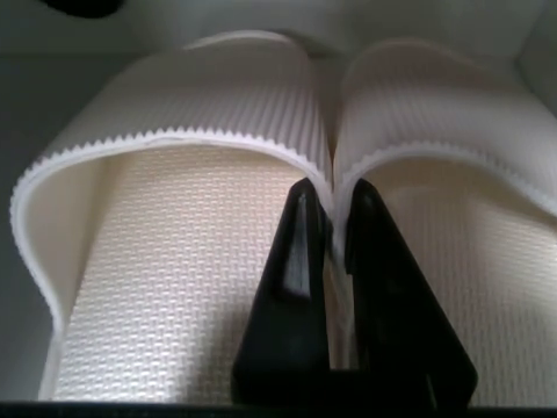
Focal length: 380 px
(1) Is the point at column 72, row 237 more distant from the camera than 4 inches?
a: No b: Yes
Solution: b
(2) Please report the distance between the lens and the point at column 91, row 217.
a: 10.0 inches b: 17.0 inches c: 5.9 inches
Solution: c
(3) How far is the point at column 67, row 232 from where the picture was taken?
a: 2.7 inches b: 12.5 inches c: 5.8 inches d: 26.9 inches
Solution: c
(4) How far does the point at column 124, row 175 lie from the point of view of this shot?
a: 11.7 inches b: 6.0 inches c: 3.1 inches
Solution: b
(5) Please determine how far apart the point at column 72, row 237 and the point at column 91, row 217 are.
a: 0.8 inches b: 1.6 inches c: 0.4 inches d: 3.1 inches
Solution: c
